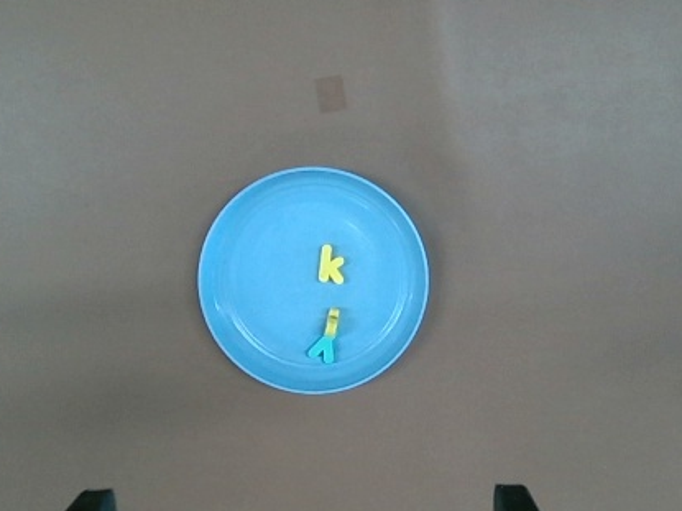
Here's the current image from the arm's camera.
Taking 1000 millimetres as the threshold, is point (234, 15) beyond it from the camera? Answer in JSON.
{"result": false}
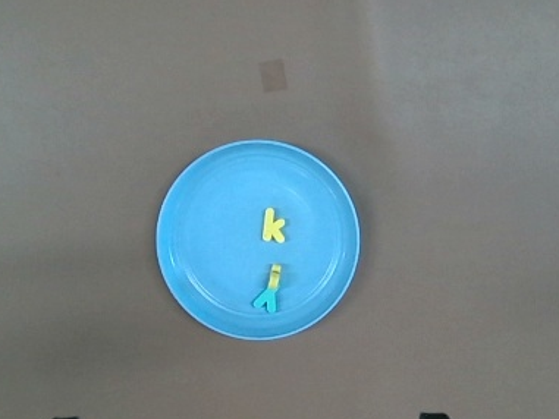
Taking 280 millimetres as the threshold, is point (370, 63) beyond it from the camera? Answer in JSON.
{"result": true}
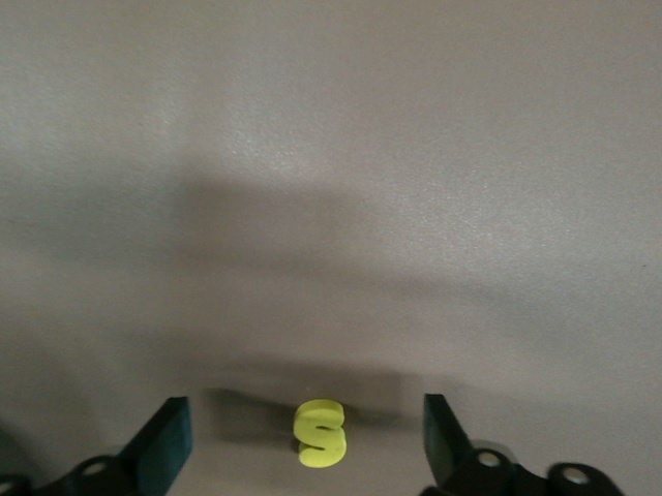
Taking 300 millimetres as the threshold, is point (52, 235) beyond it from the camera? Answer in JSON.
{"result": false}
